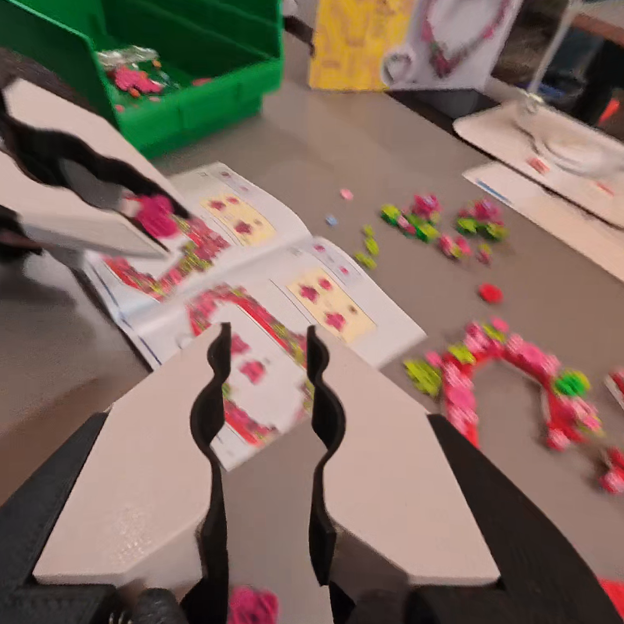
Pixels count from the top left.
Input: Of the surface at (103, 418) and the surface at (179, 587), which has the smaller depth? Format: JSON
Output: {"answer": "surface at (179, 587)"}
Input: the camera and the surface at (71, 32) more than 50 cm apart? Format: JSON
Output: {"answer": false}
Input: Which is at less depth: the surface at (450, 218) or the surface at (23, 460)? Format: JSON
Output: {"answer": "surface at (23, 460)"}
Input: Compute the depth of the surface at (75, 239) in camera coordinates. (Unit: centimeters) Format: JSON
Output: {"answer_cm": 19.5}
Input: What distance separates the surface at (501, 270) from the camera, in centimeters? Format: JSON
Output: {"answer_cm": 37.7}
